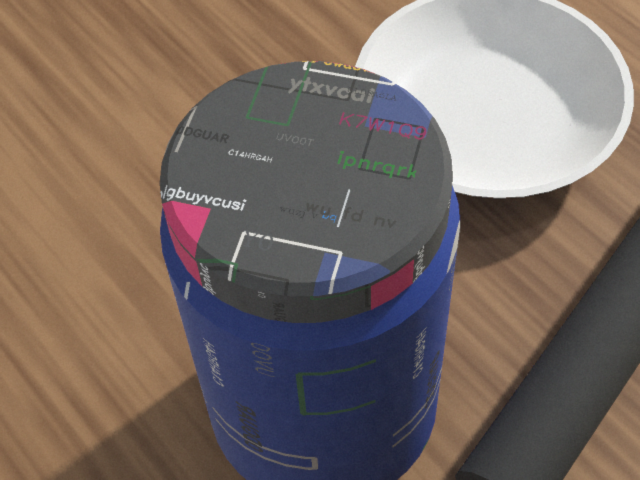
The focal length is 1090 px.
Q: Which object, the bowl near x=509, y=88 or the jar near x=313, y=268, has more distance to the camera?
A: the bowl
Q: Checking: how far is the spot at pixel x=274, y=410 from my camera right now?
A: 26.1cm
Q: is the spot at pixel x=433, y=401 behind the spot at pixel x=239, y=163 depth-wise
A: yes
Q: Is the camera closer to the spot at pixel x=344, y=190 than to the spot at pixel x=241, y=441?
A: yes
